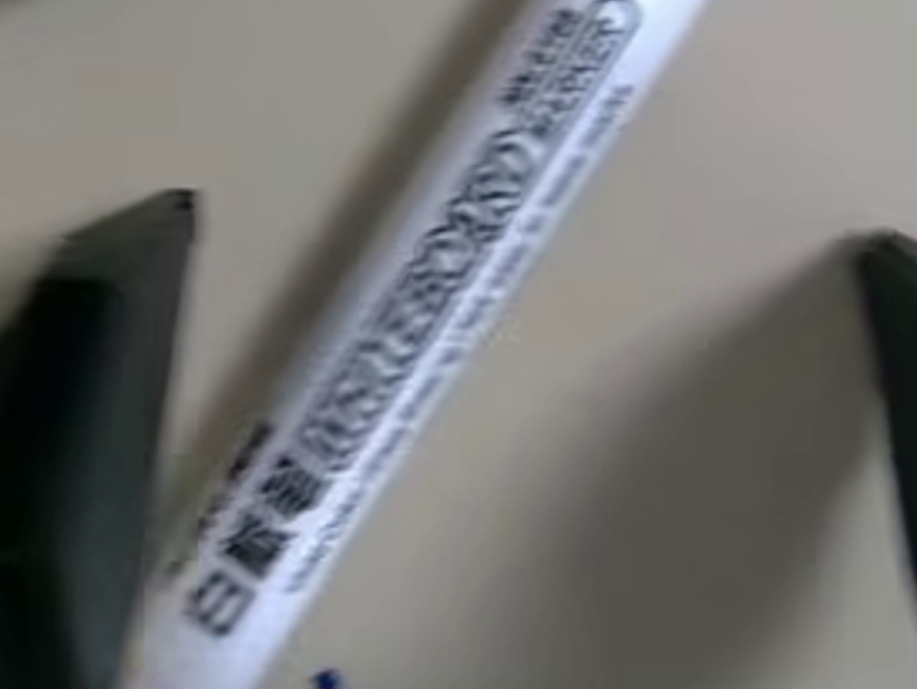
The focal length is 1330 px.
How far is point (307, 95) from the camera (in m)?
0.140
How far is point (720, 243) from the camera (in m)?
0.136
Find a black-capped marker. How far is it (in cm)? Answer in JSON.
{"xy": [428, 250], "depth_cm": 12.4}
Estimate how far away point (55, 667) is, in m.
0.088
